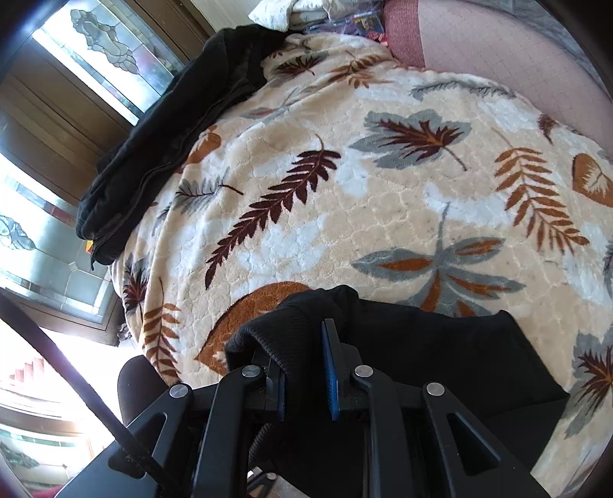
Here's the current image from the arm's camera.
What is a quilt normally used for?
Keeping warm in bed

I want to know how far the spot at 422,364 is from the camera. [millimeters] Digits only.
149

What's the depth to the spot at 387,79? [millimeters] Digits only.
306

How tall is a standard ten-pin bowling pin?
A standard bowling pin is about 38 cm (15 inches) tall.

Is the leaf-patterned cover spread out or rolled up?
Spread out

Where along the depth axis is the spot at 244,114, counting from the camera? [millimeters] Digits only.
382

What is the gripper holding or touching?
It is gripping a piece of black fabric that looks like clothing.

